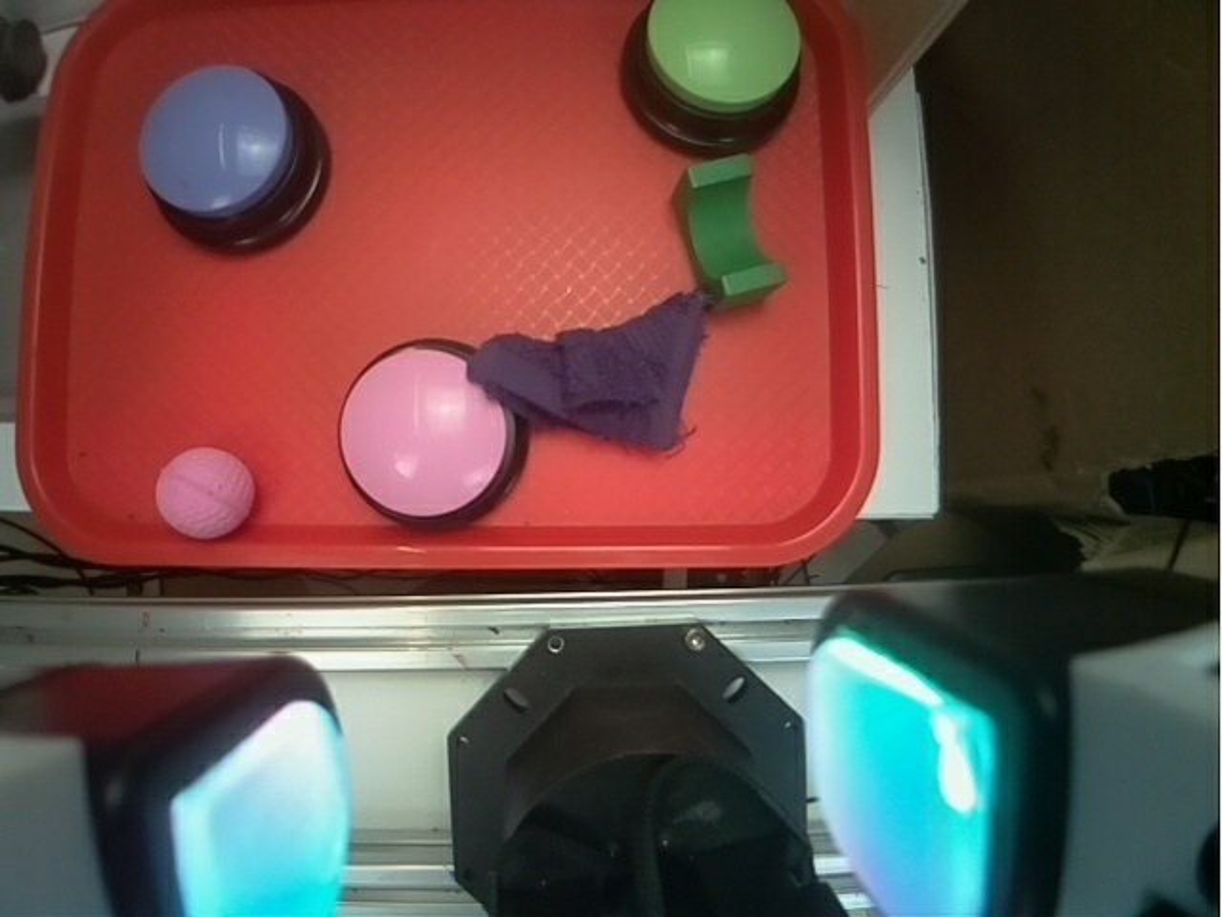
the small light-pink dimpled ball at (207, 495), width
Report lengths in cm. It measures about 4.1 centimeters.
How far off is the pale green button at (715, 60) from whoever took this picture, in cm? About 26.6 centimeters.
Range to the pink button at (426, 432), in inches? Its depth is about 10.0 inches.
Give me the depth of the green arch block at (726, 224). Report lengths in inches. The depth is 11.1 inches.
